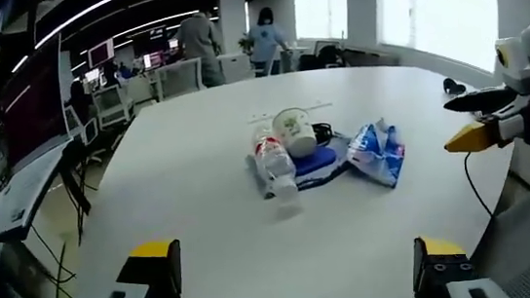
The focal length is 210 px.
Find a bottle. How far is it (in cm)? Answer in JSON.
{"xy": [274, 163], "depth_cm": 31.4}
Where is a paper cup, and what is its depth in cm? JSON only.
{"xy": [293, 129], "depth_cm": 36.6}
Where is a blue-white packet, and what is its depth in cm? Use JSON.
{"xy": [375, 153], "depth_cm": 33.0}
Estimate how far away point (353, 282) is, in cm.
19.3
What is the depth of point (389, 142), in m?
0.378
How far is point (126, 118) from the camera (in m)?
1.943
